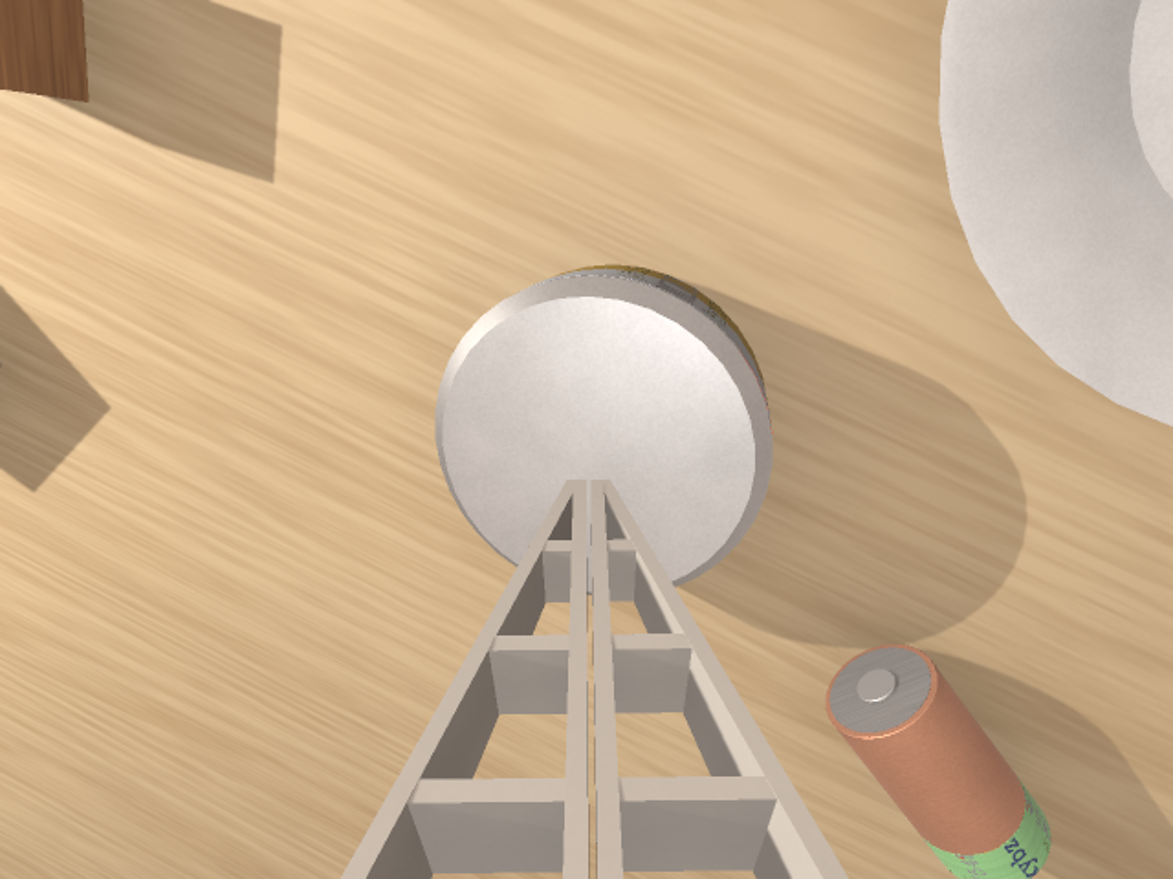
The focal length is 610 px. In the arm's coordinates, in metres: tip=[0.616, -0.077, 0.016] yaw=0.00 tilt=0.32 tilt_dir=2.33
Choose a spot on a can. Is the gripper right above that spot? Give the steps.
Can: at (609, 414)
Going straight down, the gripper lands at: (620, 435)
Gap right in the picture: about -0.003 m
Gap up in the picture: about 0.005 m
Picture right, in the arm's axes = (cos(yaw), sin(yaw)) = (cos(0.00), sin(0.00)) = (1.000, 0.000)
Picture up, in the arm's axes = (-sin(yaw), cos(yaw)) = (0.000, 1.000)
Move = gap right * picture right + gap up * picture up = -0.003 * (1.000, 0.000) + 0.005 * (0.000, 1.000) = (-0.003, 0.005) m
Goal = tip + move = (0.616, -0.077) + (-0.003, 0.005) = (0.613, -0.072) m
Length of the move = sqrt((-0.003)^2 + 0.005^2) = 0.006 m
Lined up (within 0.02 m)? 0.006 < 0.02, so yes
